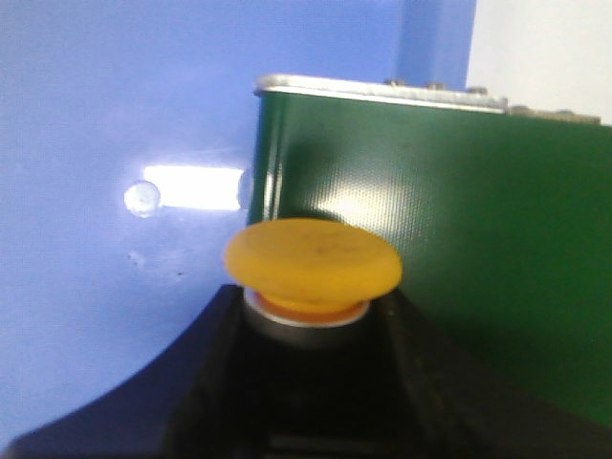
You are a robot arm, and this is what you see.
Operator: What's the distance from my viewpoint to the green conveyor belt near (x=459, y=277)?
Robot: approx. 157 millimeters
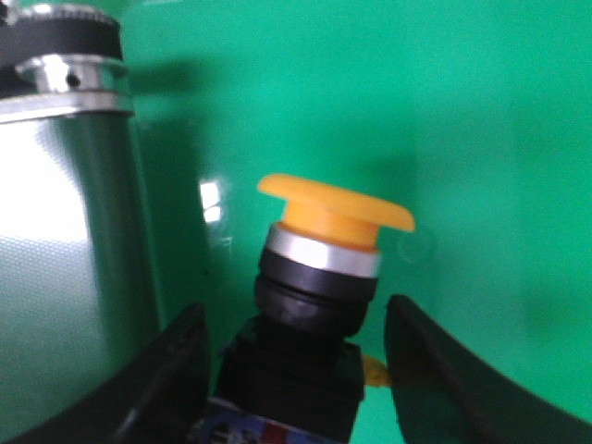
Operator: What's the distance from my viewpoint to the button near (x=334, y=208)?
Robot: approx. 104 millimeters
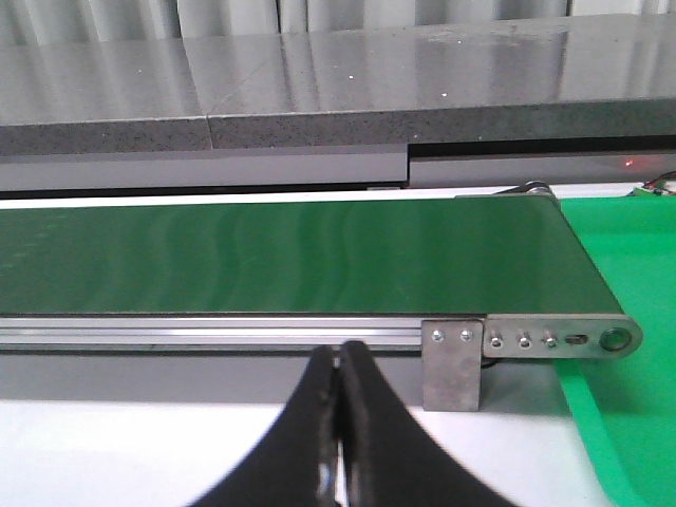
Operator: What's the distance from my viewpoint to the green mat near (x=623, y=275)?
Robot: approx. 427 millimeters
